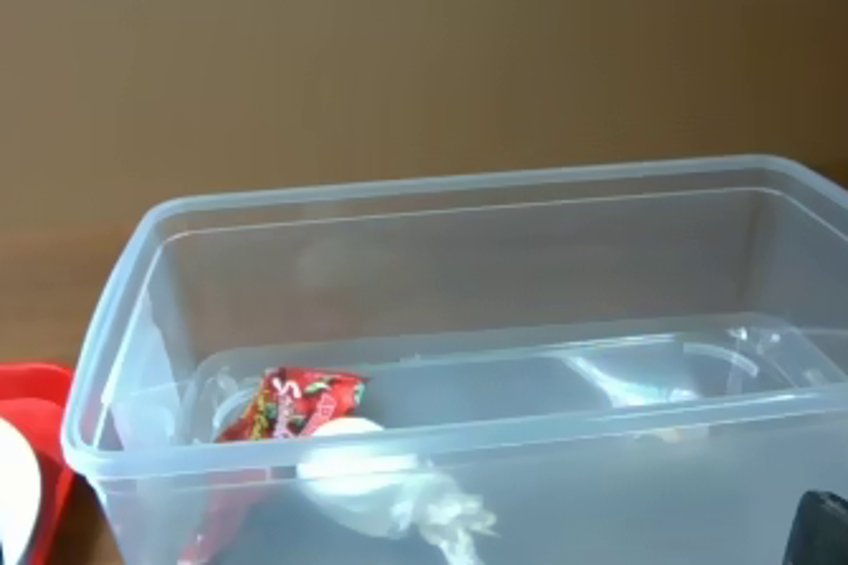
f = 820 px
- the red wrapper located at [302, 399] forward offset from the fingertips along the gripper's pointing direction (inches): 9.7
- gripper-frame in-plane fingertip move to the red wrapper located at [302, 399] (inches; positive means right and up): [-1.7, -6.4]
